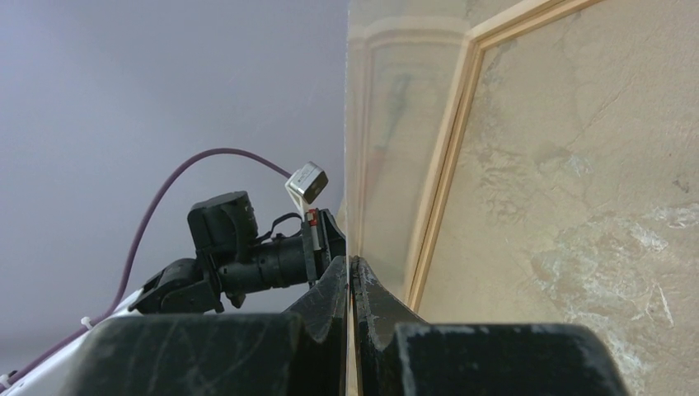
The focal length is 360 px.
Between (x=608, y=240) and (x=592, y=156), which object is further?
(x=592, y=156)

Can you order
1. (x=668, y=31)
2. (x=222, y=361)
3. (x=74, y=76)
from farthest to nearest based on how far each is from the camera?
(x=74, y=76) → (x=668, y=31) → (x=222, y=361)

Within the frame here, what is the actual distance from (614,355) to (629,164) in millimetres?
119

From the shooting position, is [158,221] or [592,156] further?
[158,221]

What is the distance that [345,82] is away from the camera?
0.70 m

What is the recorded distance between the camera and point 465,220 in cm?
36.6

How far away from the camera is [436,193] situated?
1.342ft

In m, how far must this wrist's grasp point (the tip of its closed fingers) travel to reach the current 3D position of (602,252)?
0.18

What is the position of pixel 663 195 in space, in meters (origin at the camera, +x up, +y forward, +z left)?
(0.004, 0.207, -0.180)

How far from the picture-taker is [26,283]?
62.0 centimetres

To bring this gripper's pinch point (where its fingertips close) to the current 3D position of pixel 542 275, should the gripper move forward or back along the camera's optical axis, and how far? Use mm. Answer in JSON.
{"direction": "forward", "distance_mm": 120}

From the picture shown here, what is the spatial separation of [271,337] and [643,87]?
0.29 meters

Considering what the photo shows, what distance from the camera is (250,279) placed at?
40.7cm

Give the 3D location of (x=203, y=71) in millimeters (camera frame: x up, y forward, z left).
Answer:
(228, 618, 266)

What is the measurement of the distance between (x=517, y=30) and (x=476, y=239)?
0.691 feet

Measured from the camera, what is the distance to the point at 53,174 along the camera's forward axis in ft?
1.94

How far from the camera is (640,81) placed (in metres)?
0.23

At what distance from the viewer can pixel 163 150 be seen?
2.069 ft

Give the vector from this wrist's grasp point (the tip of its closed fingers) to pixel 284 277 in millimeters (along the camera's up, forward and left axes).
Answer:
(-59, 259, 79)

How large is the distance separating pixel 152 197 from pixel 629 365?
694 millimetres

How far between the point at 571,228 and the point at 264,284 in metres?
0.31

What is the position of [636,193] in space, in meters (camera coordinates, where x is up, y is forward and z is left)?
(0.006, 0.220, -0.174)

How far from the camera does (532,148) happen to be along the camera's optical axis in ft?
1.00

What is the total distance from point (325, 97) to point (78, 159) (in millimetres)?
438

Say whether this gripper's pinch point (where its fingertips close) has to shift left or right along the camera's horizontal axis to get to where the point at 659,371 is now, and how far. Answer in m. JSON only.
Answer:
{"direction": "right", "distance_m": 0.164}

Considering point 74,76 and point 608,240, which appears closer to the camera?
point 608,240

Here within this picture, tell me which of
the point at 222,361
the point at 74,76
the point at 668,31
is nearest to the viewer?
the point at 222,361
